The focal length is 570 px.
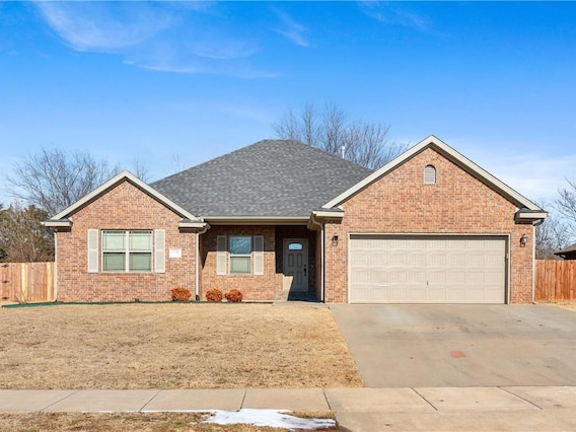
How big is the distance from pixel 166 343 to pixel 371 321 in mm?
5909

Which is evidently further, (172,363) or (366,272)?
(366,272)

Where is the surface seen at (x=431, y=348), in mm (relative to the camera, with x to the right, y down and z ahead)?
(3305, 3047, 13082)

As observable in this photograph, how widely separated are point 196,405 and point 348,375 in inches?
126

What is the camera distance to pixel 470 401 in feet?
29.0

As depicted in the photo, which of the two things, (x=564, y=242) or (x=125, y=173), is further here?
(x=564, y=242)

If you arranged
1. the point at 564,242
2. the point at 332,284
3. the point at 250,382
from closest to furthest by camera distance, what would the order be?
the point at 250,382, the point at 332,284, the point at 564,242

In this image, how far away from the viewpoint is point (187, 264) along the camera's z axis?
21558mm

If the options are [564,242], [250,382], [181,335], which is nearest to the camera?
[250,382]

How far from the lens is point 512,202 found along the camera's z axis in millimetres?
19605

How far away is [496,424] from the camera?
758 centimetres

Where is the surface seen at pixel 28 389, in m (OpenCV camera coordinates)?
(-4.36, 2.93, 9.64)

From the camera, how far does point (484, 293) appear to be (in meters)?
19.5

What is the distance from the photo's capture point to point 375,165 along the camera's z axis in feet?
151

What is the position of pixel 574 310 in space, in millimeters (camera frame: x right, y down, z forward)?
(9352, 3095, 18494)

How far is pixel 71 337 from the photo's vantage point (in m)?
14.1

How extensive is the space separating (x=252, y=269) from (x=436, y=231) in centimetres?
770

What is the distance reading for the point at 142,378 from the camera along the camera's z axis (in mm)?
10263

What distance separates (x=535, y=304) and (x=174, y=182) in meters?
15.6

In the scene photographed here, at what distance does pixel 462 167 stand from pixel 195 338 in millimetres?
11052

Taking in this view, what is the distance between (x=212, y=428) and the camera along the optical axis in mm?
7253

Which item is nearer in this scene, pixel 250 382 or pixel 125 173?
pixel 250 382

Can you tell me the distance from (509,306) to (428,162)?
5.52 meters
